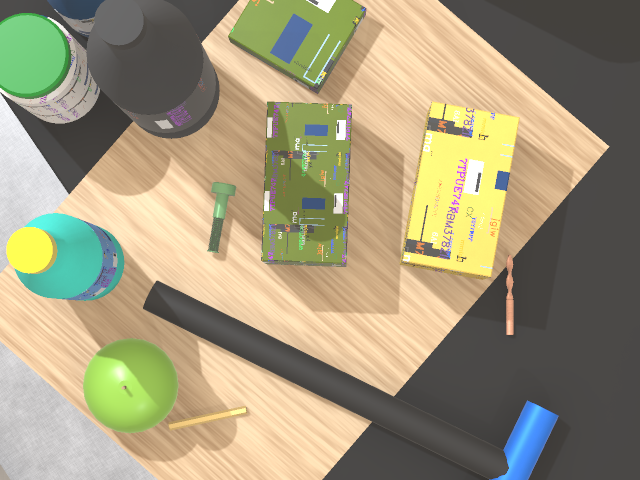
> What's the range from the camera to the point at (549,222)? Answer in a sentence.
I'd estimate 4.2 ft.
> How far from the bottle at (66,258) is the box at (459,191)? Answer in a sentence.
My estimate is 1.0 ft.
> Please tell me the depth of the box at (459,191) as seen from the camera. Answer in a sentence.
That's 3.9 ft.
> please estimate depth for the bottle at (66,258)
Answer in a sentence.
That's 3.6 ft.
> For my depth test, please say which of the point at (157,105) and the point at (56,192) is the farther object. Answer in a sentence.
The point at (56,192), it's more distant.
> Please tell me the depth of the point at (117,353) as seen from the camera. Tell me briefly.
About 4.0 ft from the camera.
